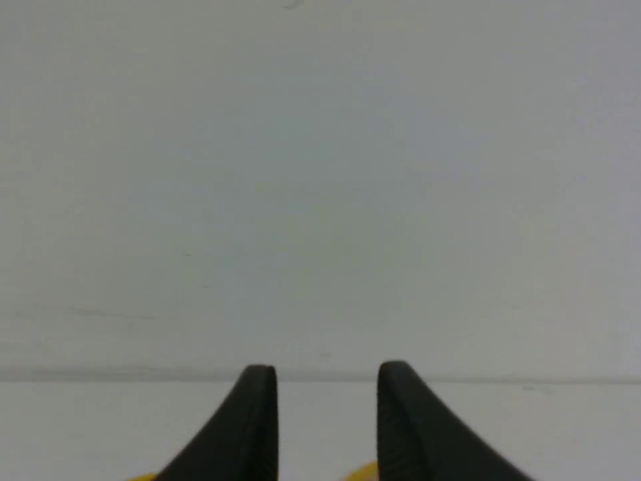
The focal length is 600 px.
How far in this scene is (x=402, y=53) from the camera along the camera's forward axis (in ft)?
1.97

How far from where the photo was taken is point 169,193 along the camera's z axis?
721 millimetres

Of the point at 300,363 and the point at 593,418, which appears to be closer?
the point at 593,418

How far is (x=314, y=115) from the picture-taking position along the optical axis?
645 mm

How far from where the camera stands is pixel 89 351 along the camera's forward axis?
0.86 meters

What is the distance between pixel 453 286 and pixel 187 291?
33.4 cm

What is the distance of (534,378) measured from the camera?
2.365 ft

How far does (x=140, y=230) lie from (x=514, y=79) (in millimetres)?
464

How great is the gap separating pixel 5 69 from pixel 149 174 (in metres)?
0.20

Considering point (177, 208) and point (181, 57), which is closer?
point (181, 57)

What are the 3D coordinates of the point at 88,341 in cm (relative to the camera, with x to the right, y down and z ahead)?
(-32.9, 14.3, 84.8)

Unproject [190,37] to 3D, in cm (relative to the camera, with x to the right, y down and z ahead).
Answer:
(-13.6, -21.2, 63.3)

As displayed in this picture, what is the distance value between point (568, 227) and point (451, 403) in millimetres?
232

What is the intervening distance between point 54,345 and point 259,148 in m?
0.45

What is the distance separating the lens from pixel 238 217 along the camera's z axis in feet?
2.35

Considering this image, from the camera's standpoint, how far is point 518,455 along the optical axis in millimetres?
602

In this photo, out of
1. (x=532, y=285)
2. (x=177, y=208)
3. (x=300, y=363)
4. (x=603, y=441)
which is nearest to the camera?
(x=603, y=441)

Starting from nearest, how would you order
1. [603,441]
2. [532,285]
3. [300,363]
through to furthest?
[603,441], [532,285], [300,363]

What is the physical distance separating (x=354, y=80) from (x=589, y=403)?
1.404 ft

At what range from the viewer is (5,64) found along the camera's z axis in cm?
68.3

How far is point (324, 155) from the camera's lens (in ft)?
2.17

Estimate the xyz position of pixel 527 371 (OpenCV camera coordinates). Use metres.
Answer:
(0.246, 0.156, 0.726)

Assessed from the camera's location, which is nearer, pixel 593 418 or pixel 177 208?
pixel 593 418
